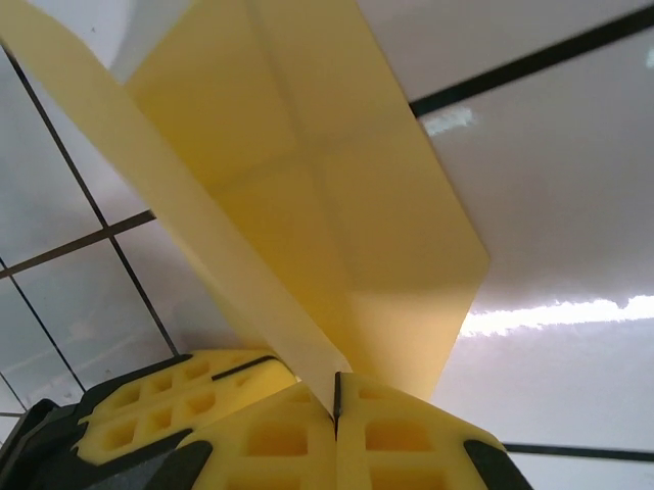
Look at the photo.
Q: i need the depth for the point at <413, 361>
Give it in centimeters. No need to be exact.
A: 12 cm
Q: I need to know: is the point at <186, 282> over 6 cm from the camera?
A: Yes
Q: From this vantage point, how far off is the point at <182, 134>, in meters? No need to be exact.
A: 0.12 m
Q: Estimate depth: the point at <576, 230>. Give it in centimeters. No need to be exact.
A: 9 cm
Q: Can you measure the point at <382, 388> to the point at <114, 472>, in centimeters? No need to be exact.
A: 8 cm
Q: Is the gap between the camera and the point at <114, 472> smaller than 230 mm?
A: Yes
